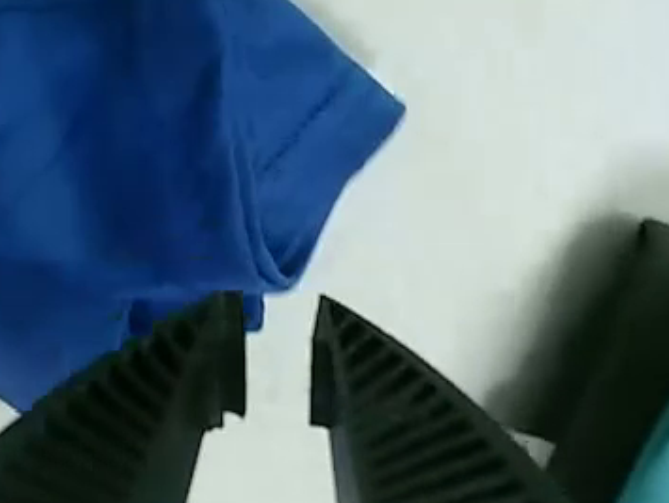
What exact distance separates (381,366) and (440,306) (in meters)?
0.13

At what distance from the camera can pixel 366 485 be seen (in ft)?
0.30

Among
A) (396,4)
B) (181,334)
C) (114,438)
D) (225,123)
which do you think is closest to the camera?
(114,438)

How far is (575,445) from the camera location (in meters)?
0.23

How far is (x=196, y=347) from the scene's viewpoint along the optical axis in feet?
0.39

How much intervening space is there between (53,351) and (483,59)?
13.7 centimetres

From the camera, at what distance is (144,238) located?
185 mm

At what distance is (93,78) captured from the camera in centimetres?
18.1

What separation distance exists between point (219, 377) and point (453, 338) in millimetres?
135

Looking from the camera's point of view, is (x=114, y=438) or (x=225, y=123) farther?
(x=225, y=123)

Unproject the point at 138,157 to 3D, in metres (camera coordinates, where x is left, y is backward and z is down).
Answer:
(0.043, -0.182, -0.021)

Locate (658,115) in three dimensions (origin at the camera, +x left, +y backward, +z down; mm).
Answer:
(-94, -251, -40)

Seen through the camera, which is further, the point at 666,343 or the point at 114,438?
the point at 666,343

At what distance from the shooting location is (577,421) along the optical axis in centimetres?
23.2

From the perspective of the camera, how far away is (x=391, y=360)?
11.7 cm

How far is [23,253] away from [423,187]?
0.358ft

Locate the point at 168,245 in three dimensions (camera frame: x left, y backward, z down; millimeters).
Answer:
(36, -185, -1)

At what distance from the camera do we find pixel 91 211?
0.607 feet

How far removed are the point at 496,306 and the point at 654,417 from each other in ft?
0.16

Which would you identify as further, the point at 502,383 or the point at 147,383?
the point at 502,383

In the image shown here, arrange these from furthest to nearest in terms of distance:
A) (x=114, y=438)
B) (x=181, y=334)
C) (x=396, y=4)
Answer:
(x=396, y=4), (x=181, y=334), (x=114, y=438)

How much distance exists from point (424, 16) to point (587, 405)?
113 mm

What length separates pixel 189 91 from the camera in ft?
0.59
